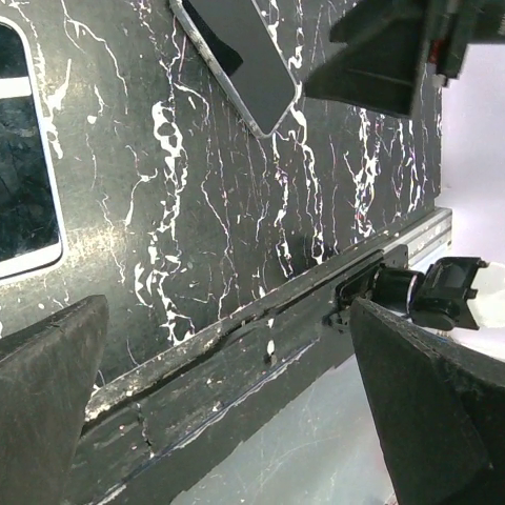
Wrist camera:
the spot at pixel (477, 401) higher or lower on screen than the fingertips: lower
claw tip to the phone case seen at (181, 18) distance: 26.6 centimeters
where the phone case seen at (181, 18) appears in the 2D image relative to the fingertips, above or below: above
